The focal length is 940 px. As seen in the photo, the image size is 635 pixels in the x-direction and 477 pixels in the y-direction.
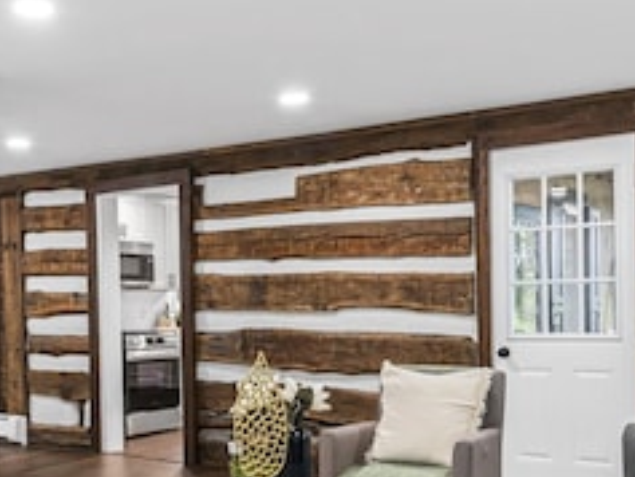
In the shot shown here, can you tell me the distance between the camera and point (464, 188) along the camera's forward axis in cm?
595

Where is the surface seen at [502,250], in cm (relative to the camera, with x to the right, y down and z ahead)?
(106, 8, 586)

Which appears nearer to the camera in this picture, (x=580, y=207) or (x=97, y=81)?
(x=97, y=81)

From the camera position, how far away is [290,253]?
6.53 metres

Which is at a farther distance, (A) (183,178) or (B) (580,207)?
(A) (183,178)

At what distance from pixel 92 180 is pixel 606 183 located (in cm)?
370

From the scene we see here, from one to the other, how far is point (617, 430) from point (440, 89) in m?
2.10

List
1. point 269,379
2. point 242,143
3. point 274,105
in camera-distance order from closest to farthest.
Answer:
1. point 269,379
2. point 274,105
3. point 242,143

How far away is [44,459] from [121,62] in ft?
11.9

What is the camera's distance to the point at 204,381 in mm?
6870

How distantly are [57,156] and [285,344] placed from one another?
2217 mm

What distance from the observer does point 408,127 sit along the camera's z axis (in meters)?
6.14

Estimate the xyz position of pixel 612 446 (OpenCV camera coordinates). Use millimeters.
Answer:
(1581, 1154, 5480)

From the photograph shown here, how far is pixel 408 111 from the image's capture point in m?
5.89

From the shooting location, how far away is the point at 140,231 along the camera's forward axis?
9.02 metres

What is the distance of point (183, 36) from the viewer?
4.12 meters

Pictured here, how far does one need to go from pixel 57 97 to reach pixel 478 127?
2.50 meters

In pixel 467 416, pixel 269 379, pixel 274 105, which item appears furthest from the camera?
pixel 274 105

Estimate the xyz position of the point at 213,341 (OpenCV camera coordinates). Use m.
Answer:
(-0.77, 0.76, 6.84)

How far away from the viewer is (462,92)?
5.45 m

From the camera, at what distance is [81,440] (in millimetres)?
7322

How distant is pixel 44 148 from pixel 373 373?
278cm

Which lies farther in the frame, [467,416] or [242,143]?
[242,143]
